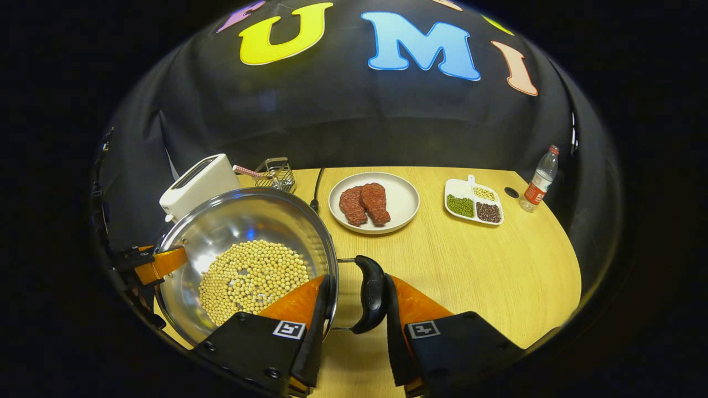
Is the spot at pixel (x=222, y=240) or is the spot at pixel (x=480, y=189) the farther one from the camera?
The spot at pixel (x=480, y=189)

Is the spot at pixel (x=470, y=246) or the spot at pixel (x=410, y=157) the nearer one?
The spot at pixel (x=470, y=246)

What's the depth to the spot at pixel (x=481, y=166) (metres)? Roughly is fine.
0.53 m

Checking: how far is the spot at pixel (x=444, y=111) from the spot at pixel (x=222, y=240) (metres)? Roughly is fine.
0.65 m

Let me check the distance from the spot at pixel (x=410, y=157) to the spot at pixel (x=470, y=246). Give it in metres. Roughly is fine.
0.38 m

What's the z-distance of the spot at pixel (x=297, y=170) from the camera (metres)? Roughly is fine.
0.56 m

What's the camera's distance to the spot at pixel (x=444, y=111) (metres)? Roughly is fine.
0.43 m

